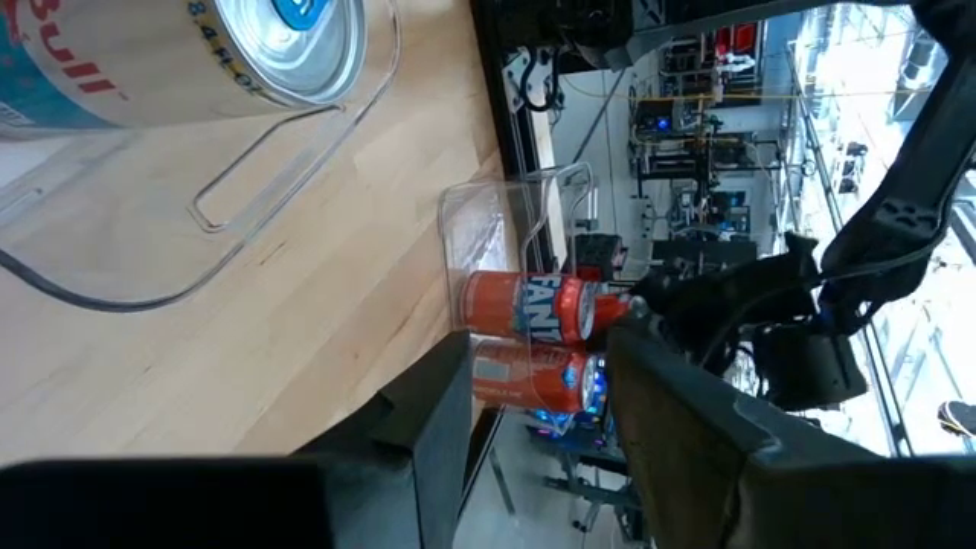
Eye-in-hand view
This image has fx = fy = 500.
Measured from the fingertips in the gripper frame, the silver can at (x=113, y=63) lies 4 inches to the left, 2 inches up and 2 inches forward.
Measured along the approach axis, the fingertips are short of the red can at (x=537, y=307) by 13 inches.
Aligning the TCP with the red can at (x=537, y=307) requires a shift to the right.
